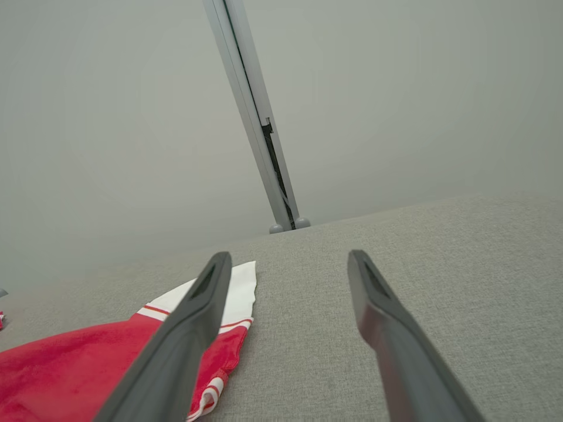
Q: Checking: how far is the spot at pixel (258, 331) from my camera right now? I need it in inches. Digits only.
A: 10.8
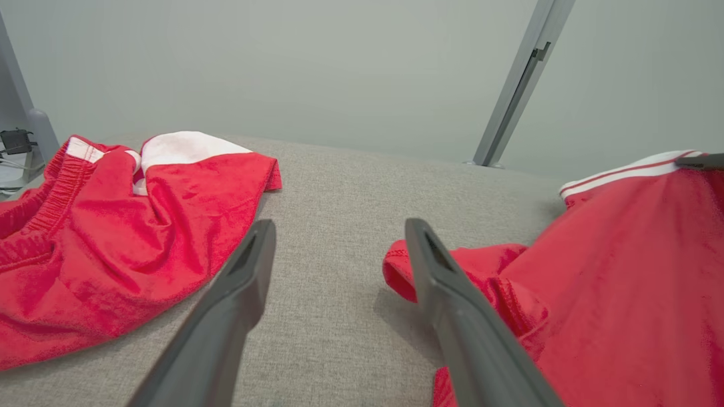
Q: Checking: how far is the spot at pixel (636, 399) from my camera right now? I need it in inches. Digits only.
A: 7.3
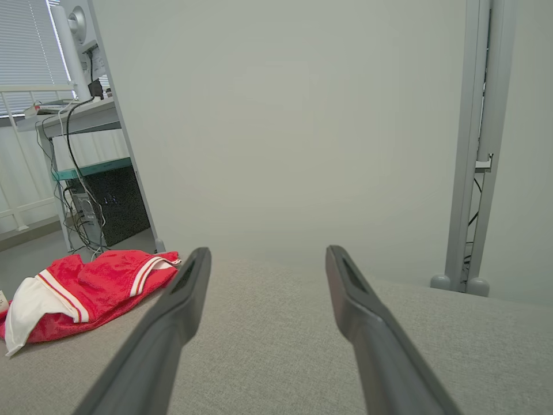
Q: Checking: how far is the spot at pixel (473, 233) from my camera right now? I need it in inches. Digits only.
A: 23.3
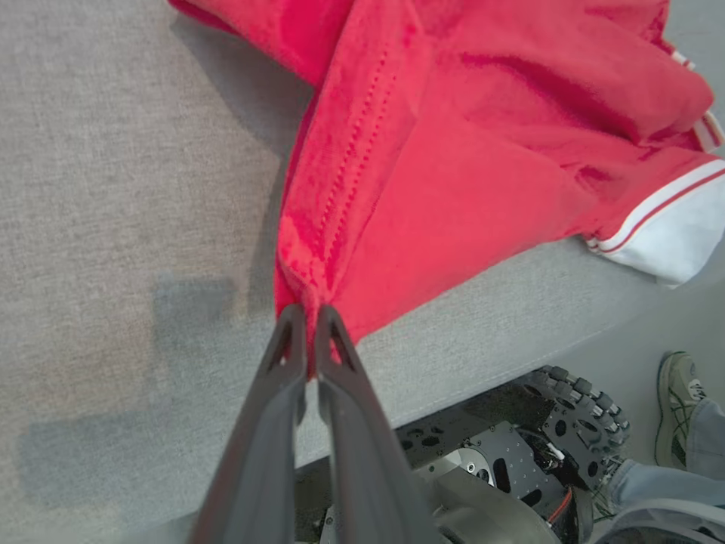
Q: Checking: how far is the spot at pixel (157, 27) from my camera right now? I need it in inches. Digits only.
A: 6.6
